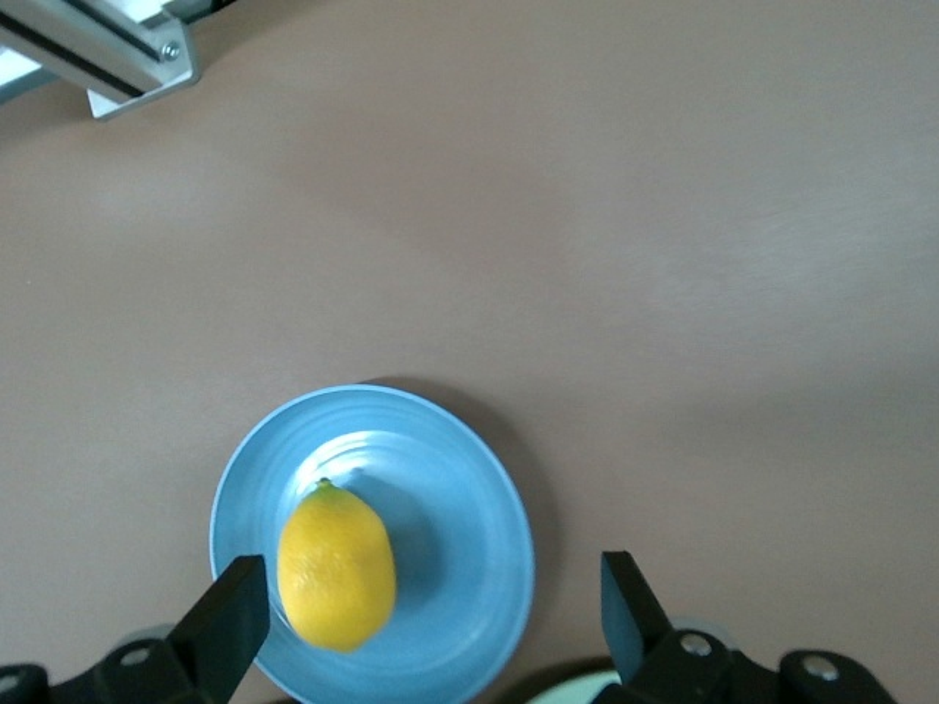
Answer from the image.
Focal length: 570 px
Measured only along the gripper's pointing direction, how far away from the fingertips is the small oval bright yellow lemon @ 333,550, in centimeters? Leave out the unit.

12.4

How far is it from the fingertips to the blue plate @ 389,446, in centimeters? Leave out the unit.

17.7

Does the small oval bright yellow lemon @ 333,550 appear on the left or right relative to the tool tip?

left

